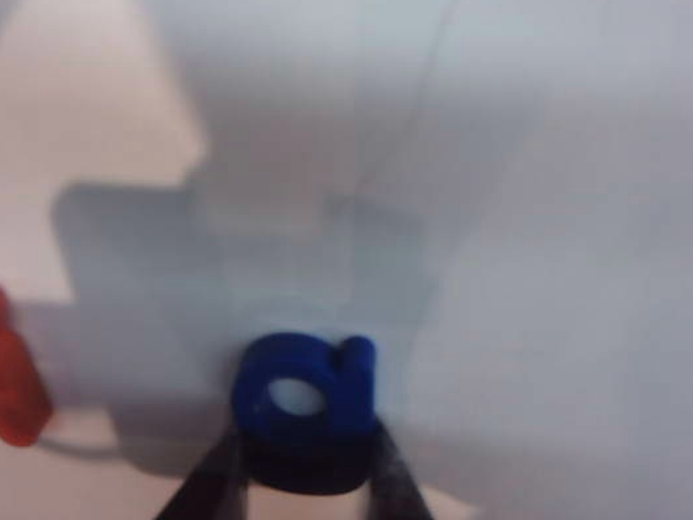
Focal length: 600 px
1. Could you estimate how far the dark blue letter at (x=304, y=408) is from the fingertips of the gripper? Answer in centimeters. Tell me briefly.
roughly 0.4 cm
